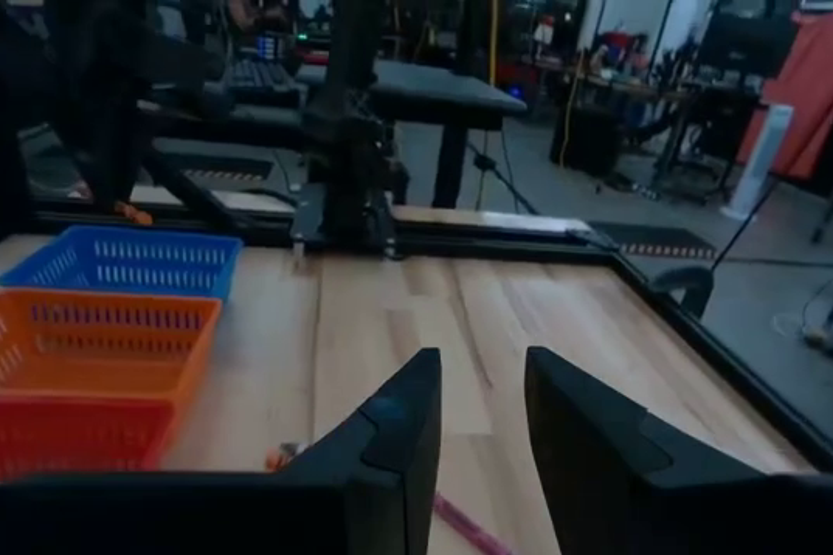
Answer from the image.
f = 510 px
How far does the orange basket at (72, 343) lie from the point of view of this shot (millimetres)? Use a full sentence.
In camera coordinates, the orange basket at (72, 343) has a depth of 378 millimeters.
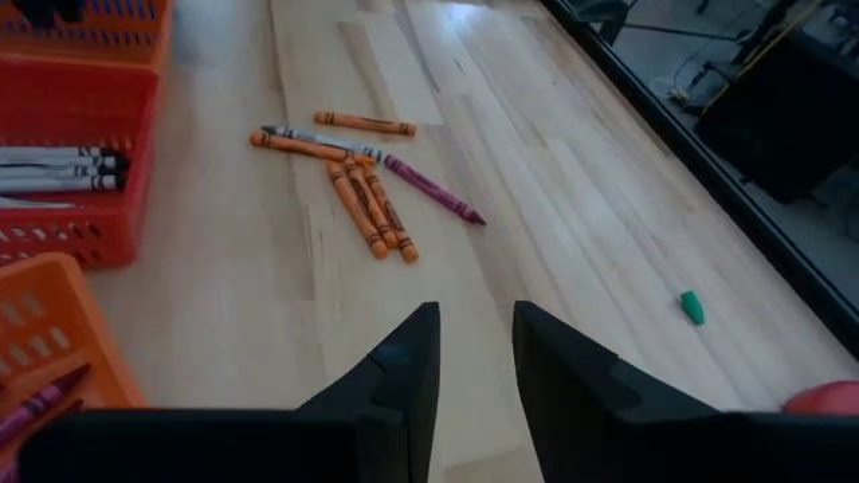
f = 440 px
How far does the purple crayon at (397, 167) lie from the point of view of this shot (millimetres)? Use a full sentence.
In camera coordinates, the purple crayon at (397, 167) has a depth of 334 millimeters.
